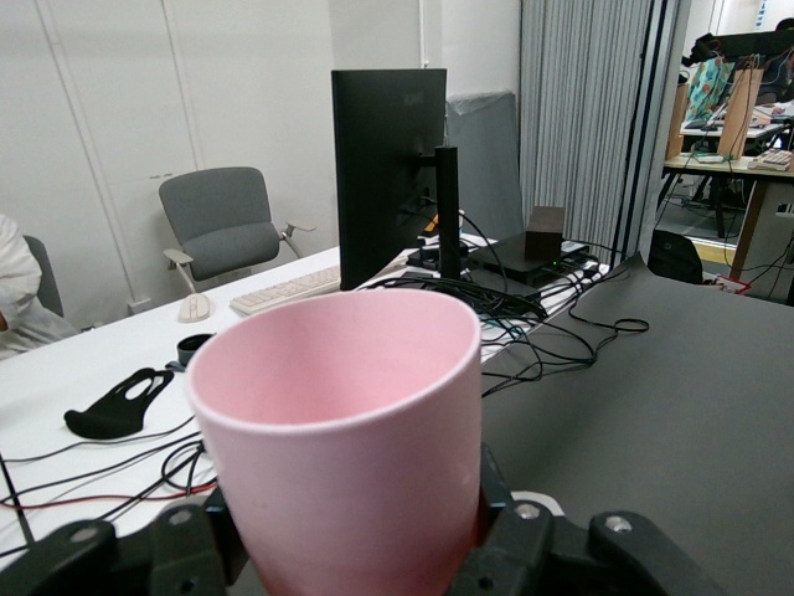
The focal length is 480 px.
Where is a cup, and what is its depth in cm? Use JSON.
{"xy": [335, 402], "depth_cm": 15.5}
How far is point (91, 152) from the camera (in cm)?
182.0
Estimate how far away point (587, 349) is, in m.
0.831
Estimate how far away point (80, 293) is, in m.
1.923
